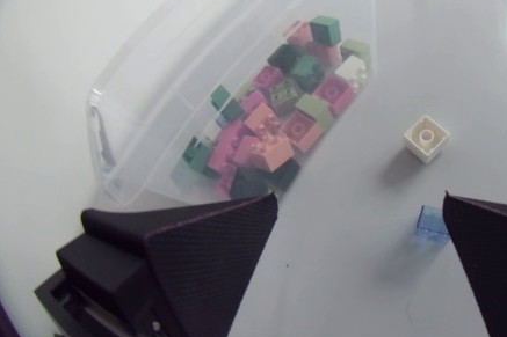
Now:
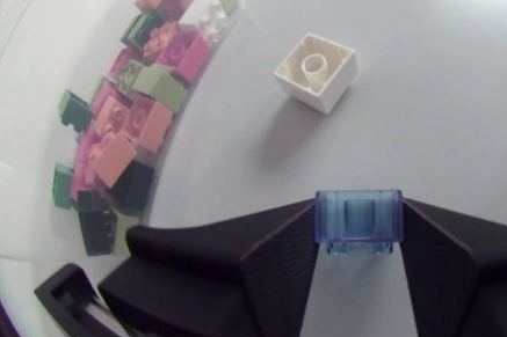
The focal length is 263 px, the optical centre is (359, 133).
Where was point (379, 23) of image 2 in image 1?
[464, 113]
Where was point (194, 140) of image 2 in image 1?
[335, 156]
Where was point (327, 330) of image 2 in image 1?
[397, 281]
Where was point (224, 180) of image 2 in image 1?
[355, 185]
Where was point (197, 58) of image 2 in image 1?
[345, 102]
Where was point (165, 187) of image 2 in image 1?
[305, 179]
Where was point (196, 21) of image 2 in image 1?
[348, 77]
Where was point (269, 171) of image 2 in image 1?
[387, 187]
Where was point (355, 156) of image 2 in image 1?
[436, 191]
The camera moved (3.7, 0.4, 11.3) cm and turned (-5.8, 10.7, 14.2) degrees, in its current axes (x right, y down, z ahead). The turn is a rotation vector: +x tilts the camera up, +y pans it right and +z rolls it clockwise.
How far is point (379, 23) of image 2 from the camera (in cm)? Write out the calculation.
Same point in image 1: (464, 113)
Lens distortion: too large to triangulate
Depth ≈ 16.4 cm
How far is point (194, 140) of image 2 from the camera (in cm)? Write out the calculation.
Same point in image 1: (335, 156)
Lens distortion: too large to triangulate
Depth ≈ 14.9 cm
